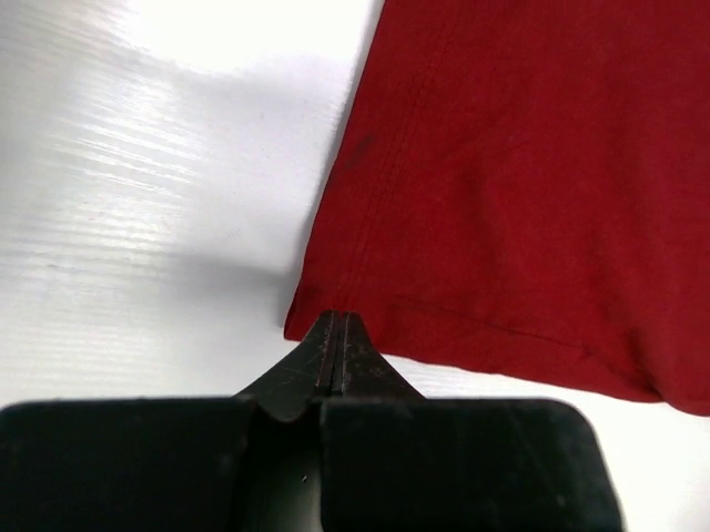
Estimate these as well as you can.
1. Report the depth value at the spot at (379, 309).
17.6 centimeters.
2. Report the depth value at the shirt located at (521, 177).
16.8 centimeters.
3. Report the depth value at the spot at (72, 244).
14.2 centimeters.
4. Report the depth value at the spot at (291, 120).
14.5 centimeters.
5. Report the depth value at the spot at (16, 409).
3.4 centimeters.
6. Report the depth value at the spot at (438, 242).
17.0 centimeters.
